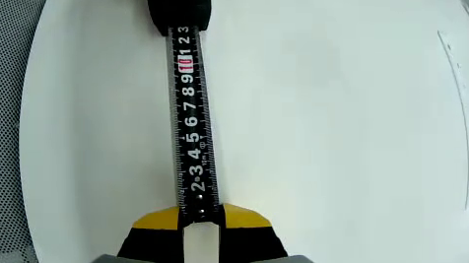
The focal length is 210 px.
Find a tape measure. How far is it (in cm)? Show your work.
Pixel: (195, 170)
Opposite edges: (172, 126), (210, 122)
Size in pixels = sqrt((210 - 172)^2 + (126 - 122)^2) = 38 px
Actual size ≈ 2.3 cm
Depth = focal length * actual size / size in pixels = 210 * 2.3 / 38 = 12.7 cm
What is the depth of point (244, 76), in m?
0.145
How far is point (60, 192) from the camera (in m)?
0.132
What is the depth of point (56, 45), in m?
0.164
